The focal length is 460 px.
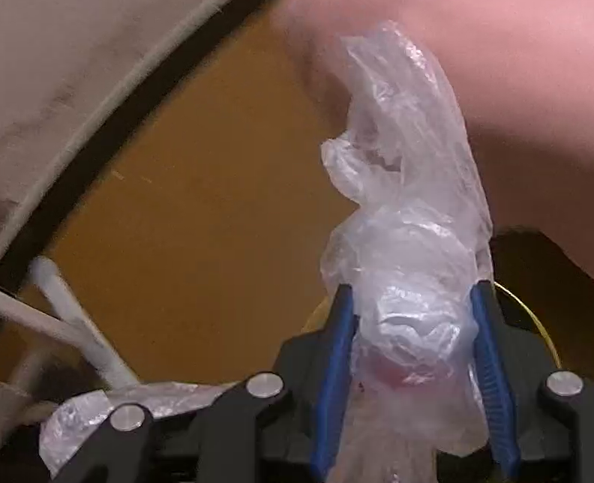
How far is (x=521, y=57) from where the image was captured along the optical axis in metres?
0.286

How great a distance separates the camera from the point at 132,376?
778mm

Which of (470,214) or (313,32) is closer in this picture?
(470,214)

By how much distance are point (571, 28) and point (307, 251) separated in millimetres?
571

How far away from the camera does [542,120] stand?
279 mm

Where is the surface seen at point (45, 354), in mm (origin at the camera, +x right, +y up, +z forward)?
(-551, -247, 861)

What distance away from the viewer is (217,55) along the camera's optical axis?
3.571 feet

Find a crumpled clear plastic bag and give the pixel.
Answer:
(406, 207)

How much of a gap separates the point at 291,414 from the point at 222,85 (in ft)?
3.422

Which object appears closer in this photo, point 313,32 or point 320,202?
point 313,32

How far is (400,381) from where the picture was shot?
0.343ft

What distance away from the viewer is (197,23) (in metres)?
0.999

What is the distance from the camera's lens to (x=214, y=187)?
0.905 meters

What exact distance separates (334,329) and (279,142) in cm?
83.3

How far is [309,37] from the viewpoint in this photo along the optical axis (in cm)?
44.6

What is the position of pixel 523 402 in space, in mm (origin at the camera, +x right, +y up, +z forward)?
(38, -30, 71)

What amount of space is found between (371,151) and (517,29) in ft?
0.790

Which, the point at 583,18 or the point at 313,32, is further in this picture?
the point at 313,32
